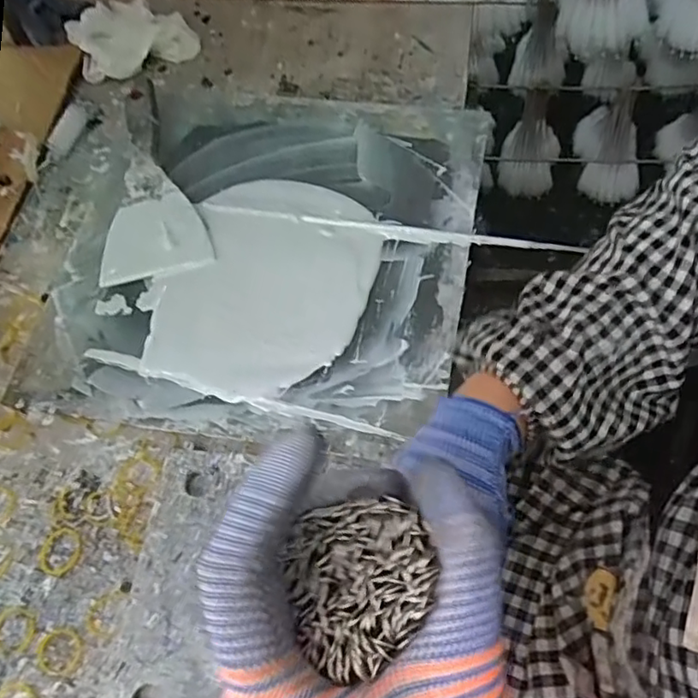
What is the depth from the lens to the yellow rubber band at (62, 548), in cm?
42.9
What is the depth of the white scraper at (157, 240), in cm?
52.2
